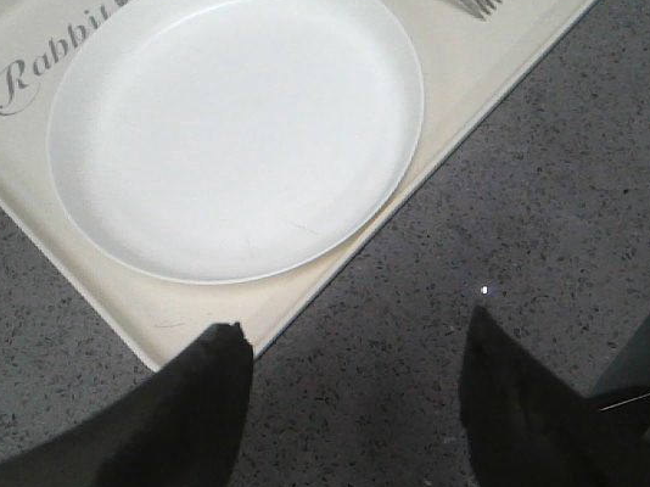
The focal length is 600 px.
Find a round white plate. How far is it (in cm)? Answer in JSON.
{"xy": [235, 123], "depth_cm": 30.7}
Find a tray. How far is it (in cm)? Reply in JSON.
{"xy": [23, 33], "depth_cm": 34.7}
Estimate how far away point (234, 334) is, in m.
0.110
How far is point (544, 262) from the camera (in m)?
0.266
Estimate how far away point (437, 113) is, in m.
0.300
